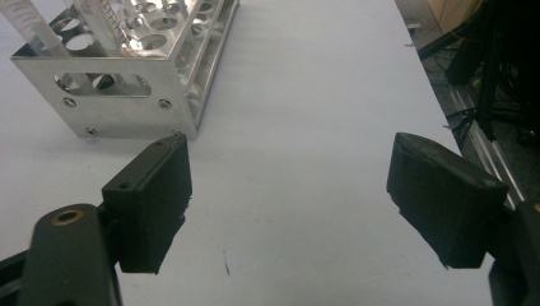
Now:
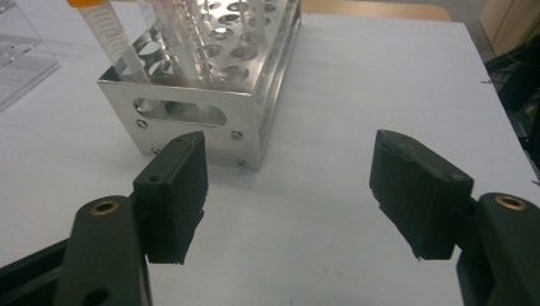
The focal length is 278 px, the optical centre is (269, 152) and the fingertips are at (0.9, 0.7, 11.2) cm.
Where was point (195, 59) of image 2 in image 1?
[112, 29]
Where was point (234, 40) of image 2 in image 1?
[156, 12]
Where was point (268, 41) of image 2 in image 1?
[188, 11]
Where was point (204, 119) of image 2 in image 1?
[130, 90]
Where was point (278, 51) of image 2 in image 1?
[208, 26]
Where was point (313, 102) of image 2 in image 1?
[250, 74]
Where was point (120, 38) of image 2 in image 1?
[30, 13]
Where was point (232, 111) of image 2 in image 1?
[154, 78]
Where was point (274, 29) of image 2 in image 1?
[195, 0]
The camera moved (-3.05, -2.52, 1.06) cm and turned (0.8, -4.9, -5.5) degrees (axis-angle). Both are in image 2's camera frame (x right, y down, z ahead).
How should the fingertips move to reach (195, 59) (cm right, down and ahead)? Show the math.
Same point in image 1: (112, 29)
Lens distortion: small
With the camera's turn undone = (112, 29) rotated by (-0.8, 4.9, 5.5) degrees = (154, 26)
Disparity in x = 154 - 195 = -41 px
Pixels from centre = 154 - 269 = -115 px
Depth = (focal length * move right - pixels from centre * move ahead) / disparity = (278 * (-3.05) - (-115) * 1.06) / (-41) = (-847.9 - (-121.9)) / (-41) = -726 / (-41) = 17.7 cm
Right of the camera = (x - centre x) * depth / focal length = (195 - 269) * 17.7 / 278 = -4.7 cm
Down from the camera = (y - centre y) * depth / focal length = (59 - 152) * 17.7 / 278 = -5.9 cm
From the fingertips = (right, down, depth) - fingertips = (-4.7, -5.9, 17.7) - (0.9, 0.7, 11.2) = (-5.6, -6.6, 6.5) cm
Would the fingertips close on that exact spot? no
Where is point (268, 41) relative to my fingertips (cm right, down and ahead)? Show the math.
Same point in image 1: (188, 11)
Lens distortion: small
With the camera's turn undone = (188, 11) rotated by (-0.8, 4.9, 5.5) degrees = (227, 13)
Disparity in x = 227 - 268 = -41 px
Pixels from centre = 227 - 269 = -42 px
Depth = (focal length * move right - pixels from centre * move ahead) / disparity = (278 * (-3.05) - (-42) * 1.06) / (-41) = (-847.9 - (-44.52)) / (-41) = -803.38 / (-41) = 19.6 cm
Right of the camera = (x - centre x) * depth / focal length = (268 - 269) * 19.6 / 278 = -0.1 cm
Down from the camera = (y - centre y) * depth / focal length = (41 - 152) * 19.6 / 278 = -7.8 cm
From the fingertips = (right, down, depth) - fingertips = (-0.1, -7.8, 19.6) - (0.9, 0.7, 11.2) = (-1.0, -8.5, 8.4) cm
Would the fingertips close on that exact spot? no
